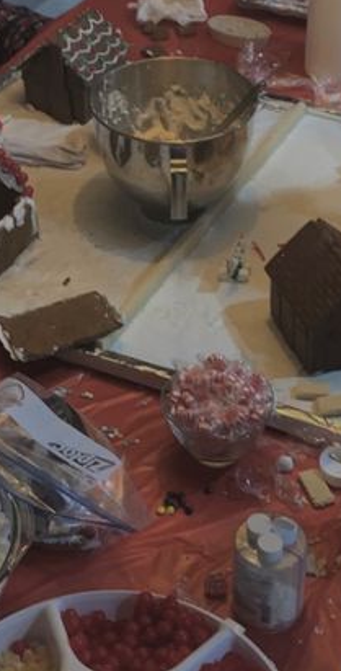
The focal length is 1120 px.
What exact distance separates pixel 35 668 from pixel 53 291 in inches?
26.7

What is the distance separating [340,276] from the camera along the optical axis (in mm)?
1415

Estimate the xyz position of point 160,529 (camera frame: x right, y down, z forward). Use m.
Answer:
(-0.01, 0.22, 1.27)

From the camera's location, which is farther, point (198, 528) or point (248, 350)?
point (248, 350)

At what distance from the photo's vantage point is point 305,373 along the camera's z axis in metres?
1.47

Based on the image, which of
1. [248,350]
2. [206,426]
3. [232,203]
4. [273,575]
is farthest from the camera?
[232,203]

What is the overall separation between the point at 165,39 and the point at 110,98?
51 centimetres

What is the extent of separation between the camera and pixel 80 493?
1187 mm

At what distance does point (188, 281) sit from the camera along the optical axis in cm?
165

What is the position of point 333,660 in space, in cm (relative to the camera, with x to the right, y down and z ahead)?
(17, 33, 113)

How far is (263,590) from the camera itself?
43.7 inches

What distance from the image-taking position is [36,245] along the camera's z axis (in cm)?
172

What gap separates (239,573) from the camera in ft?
3.69

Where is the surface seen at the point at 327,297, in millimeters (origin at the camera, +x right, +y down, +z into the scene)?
(197, -47, 1407)

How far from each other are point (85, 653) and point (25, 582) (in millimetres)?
163

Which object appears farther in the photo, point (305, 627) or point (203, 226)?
point (203, 226)

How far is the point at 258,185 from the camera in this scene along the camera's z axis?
1856 millimetres

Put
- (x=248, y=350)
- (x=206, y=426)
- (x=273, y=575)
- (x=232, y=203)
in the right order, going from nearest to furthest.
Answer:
(x=273, y=575) < (x=206, y=426) < (x=248, y=350) < (x=232, y=203)

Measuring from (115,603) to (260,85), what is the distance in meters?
0.93

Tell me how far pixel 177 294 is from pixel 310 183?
38cm

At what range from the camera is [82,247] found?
1721 millimetres

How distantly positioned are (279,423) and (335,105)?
862mm

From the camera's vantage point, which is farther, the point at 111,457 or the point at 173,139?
the point at 173,139
